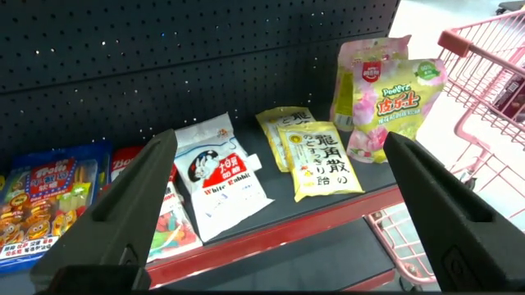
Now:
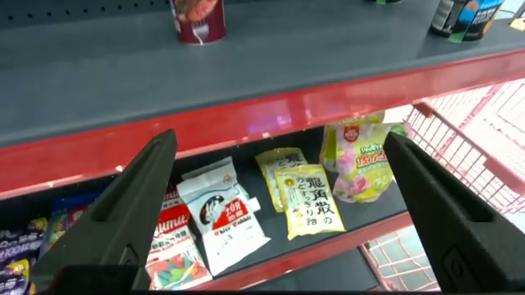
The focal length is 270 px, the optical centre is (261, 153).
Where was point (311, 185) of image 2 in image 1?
[321, 142]
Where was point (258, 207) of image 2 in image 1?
[259, 166]
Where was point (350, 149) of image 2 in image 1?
[370, 91]
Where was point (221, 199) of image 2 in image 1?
[214, 154]
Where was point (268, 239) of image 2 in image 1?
[271, 201]
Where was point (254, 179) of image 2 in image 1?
[254, 137]
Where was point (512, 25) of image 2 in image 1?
out of view
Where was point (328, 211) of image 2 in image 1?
[342, 169]
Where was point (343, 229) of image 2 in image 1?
[361, 189]
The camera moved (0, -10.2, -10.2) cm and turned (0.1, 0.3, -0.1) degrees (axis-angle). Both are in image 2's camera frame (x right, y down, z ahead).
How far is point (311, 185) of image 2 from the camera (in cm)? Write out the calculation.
In image 1: (321, 142)
Lens distortion: small
Corrected for the turn = (321, 142) rotated by (-0.1, -0.3, 0.1) degrees = (320, 143)
Shift in y = 143 - 185 = -42 px
Pixels from centre = 143 - 153 = -10 px
Depth = (focal length * move down - pixels from centre * move ahead) / shift = (270 * (-10.2) - (-10) * (-10.2)) / (-42) = (-2754 - 102) / (-42) = -2856 / (-42) = 68.0 cm
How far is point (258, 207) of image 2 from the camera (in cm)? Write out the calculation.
In image 1: (259, 166)
Lens distortion: small
Corrected for the turn = (259, 166) rotated by (-0.1, -0.3, 0.1) degrees = (258, 166)
Shift in y = 166 - 207 = -41 px
Pixels from centre = 166 - 153 = 13 px
Depth = (focal length * move down - pixels from centre * move ahead) / shift = (270 * (-10.2) - 13 * (-10.2)) / (-41) = (-2754 - (-132.6)) / (-41) = -2621.4 / (-41) = 63.9 cm
